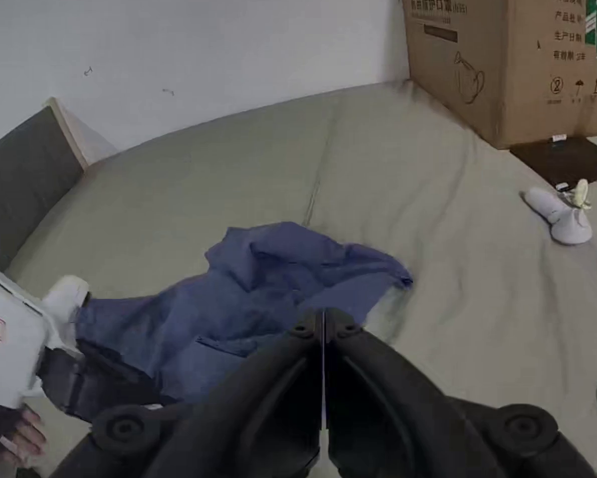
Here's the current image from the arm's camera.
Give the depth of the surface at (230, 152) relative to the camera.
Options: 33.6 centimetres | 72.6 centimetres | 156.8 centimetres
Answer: 72.6 centimetres
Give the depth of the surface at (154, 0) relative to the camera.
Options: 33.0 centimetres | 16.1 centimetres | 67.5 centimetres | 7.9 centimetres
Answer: 67.5 centimetres
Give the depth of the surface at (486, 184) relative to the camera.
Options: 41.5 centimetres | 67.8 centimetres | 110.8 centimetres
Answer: 41.5 centimetres
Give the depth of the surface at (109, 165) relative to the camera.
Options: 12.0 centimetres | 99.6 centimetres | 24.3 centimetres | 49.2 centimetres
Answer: 99.6 centimetres
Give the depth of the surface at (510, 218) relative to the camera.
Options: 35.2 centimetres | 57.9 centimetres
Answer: 35.2 centimetres
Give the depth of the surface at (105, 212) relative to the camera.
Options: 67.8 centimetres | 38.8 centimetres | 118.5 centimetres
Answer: 67.8 centimetres
